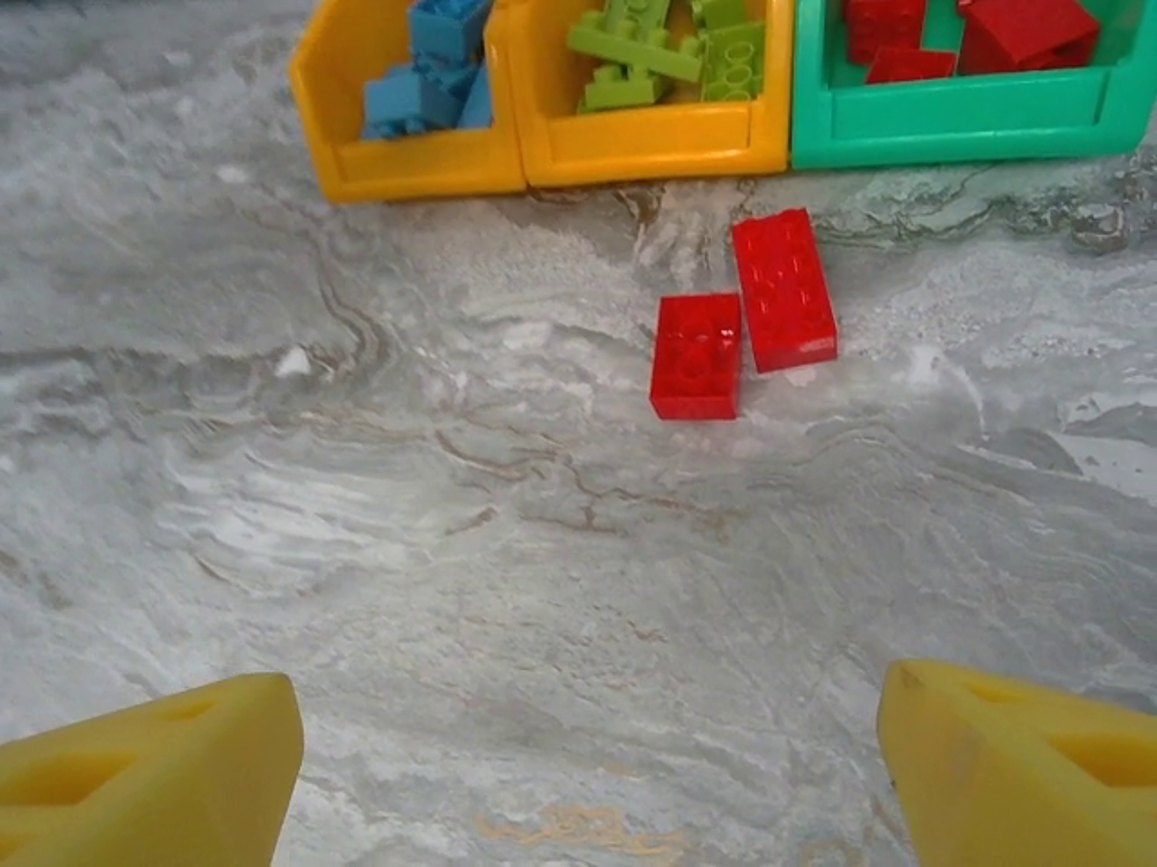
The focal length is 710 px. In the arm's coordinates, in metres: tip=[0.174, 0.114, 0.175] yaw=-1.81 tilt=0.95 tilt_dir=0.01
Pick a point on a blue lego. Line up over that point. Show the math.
Blue lego: at (447, 27)
Where the gripper would land: (752, 751)
Error right in the picture ≈ -0.102 m
Error up in the picture ≈ 0.334 m
Picture right, in the arm's axes = (cos(yaw), sin(yaw)) = (cos(-1.81), sin(-1.81)) = (-0.237, -0.972)
Picture up, in the arm's axes = (-sin(yaw), cos(yaw)) = (0.972, -0.237)
Move = error right × picture right + error up × picture up = -0.102 × (-0.237, -0.972) + 0.334 × (0.972, -0.237) = (0.349, 0.020) m
New position = tip + move = (0.174, 0.114) + (0.349, 0.020) = (0.523, 0.134) m
Distance to move = √(0.349² + 0.020²) = 0.350 m
Lined up to begin with (within 0.02 m)? 0.350 ≥ 0.02, so no
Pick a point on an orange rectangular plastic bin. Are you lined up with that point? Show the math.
Orange rectangular plastic bin: at (355, 37)
Where the gripper would land: (752, 751)
Error right in the picture ≈ -0.159 m
Error up in the picture ≈ 0.352 m
Picture right, in the arm's axes = (cos(yaw), sin(yaw)) = (cos(-1.81), sin(-1.81)) = (-0.237, -0.972)
Picture up, in the arm's axes = (-sin(yaw), cos(yaw)) = (0.972, -0.237)
Move = error right × picture right + error up × picture up = -0.159 × (-0.237, -0.972) + 0.352 × (0.972, -0.237) = (0.380, 0.071) m
New position = tip + move = (0.174, 0.114) + (0.380, 0.071) = (0.554, 0.185) m
Distance to move = √(0.380² + 0.071²) = 0.387 m
Lined up (within 0.02 m)? 0.387 ≥ 0.02, so no
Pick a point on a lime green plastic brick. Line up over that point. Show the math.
Lime green plastic brick: at (628, 46)
Where the gripper would land: (752, 751)
Error right in the picture ≈ -0.013 m
Error up in the picture ≈ 0.291 m
Picture right, in the arm's axes = (cos(yaw), sin(yaw)) = (cos(-1.81), sin(-1.81)) = (-0.237, -0.972)
Picture up, in the arm's axes = (-sin(yaw), cos(yaw)) = (0.972, -0.237)
Move = error right × picture right + error up × picture up = -0.013 × (-0.237, -0.972) + 0.291 × (0.972, -0.237) = (0.286, -0.056) m
New position = tip + move = (0.174, 0.114) + (0.286, -0.056) = (0.460, 0.058) m
Distance to move = √(0.286² + (-0.056)²) = 0.291 m
Lined up to begin with (within 0.02 m)? 0.291 ≥ 0.02, so no
